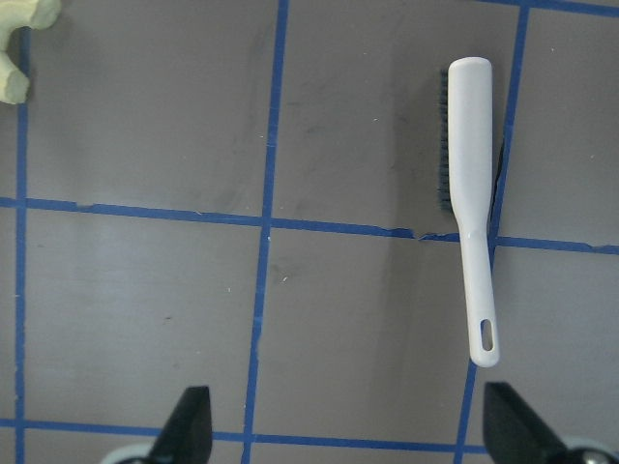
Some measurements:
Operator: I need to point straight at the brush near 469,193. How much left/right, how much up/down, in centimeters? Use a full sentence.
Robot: Pointing the fingers straight at the brush near 469,193 calls for a shift of 13.0 centimetres right and 6.8 centimetres up.
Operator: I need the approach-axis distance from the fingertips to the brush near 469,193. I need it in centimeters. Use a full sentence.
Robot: The brush near 469,193 lies ahead of the gripper tips, along the gripper axis, by 26.0 centimetres.
